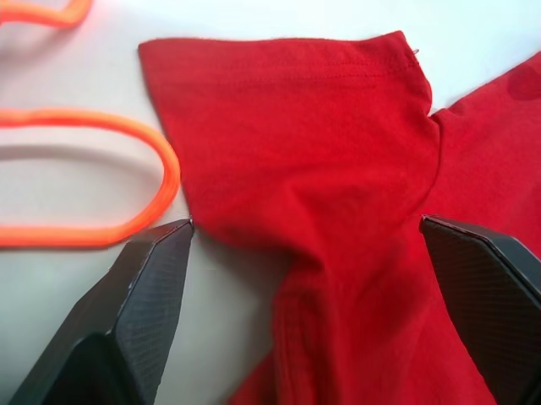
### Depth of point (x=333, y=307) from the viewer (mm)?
about 87 mm

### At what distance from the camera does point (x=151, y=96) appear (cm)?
about 10.9 cm

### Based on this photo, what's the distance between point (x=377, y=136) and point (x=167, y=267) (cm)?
about 9.5 cm

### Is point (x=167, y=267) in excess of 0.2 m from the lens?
no

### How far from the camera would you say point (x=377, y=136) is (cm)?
about 13.2 cm

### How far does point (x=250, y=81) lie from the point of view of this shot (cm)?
about 12.4 cm

